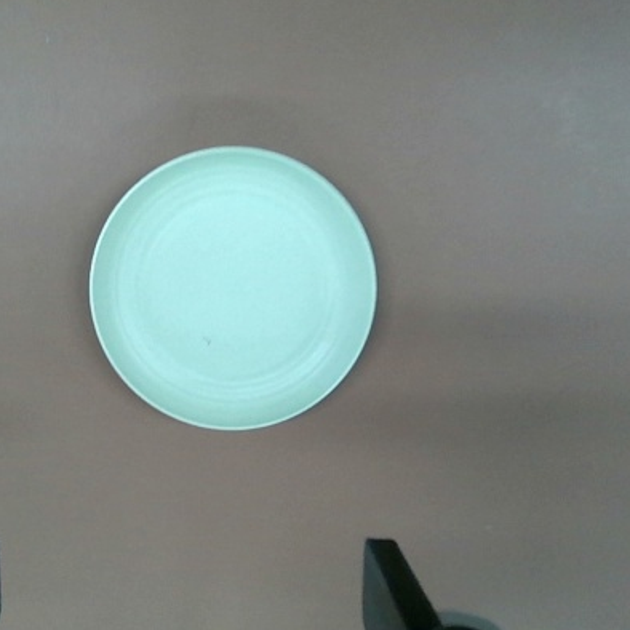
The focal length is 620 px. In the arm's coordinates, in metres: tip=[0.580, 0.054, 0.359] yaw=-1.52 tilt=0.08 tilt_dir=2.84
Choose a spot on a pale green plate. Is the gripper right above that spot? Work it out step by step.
Pale green plate: pixel (234, 288)
Going straight down, the gripper lands at: (222, 316)
Offset right in the image ≈ 0.010 m
Offset up in the image ≈ 0.023 m
Image right, in the arm's axes = (cos(yaw), sin(yaw)) = (cos(-1.52), sin(-1.52)) = (0.051, -0.999)
Image up, in the arm's axes = (-sin(yaw), cos(yaw)) = (0.999, 0.051)
Move = offset right × image right + offset up × image up = 0.010 × (0.051, -0.999) + 0.023 × (0.999, 0.051) = (0.023, -0.009) m
Target = tip + move = (0.580, 0.054) + (0.023, -0.009) = (0.603, 0.045) m
Distance to move = √(0.023² + (-0.009)²) = 0.025 m
Lined up (within 0.02 m)? 0.025 ≥ 0.02, so no
